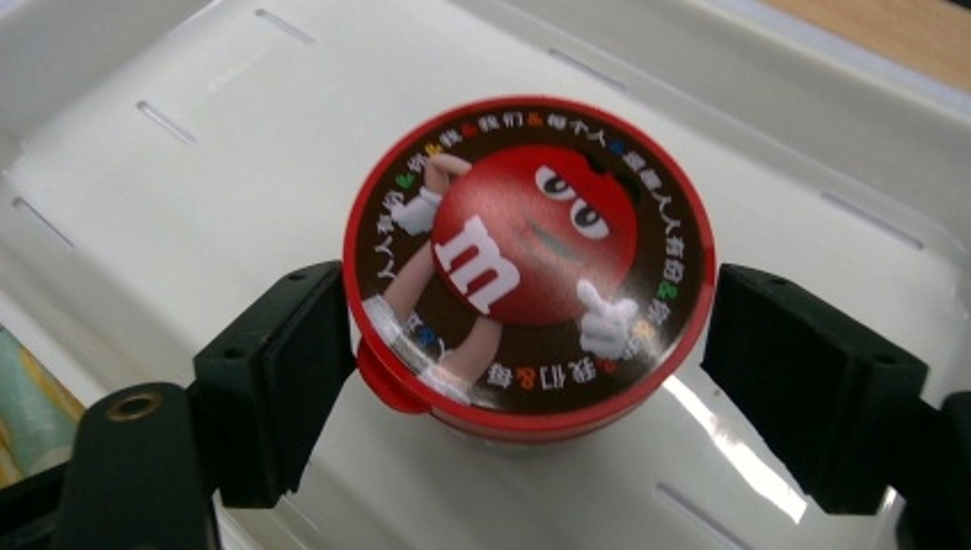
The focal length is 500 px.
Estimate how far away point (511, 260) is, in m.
0.08
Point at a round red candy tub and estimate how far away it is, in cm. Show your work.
Pixel: (527, 269)
Endpoints: (344, 269), (713, 269)
Size in pixels = 713 - 344 = 369 px
True size ≈ 6.1 cm
Distance = focal length · true size / size in pixels = 500 · 6.1 / 369 = 8.3 cm
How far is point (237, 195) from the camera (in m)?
0.18
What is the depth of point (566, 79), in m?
0.20
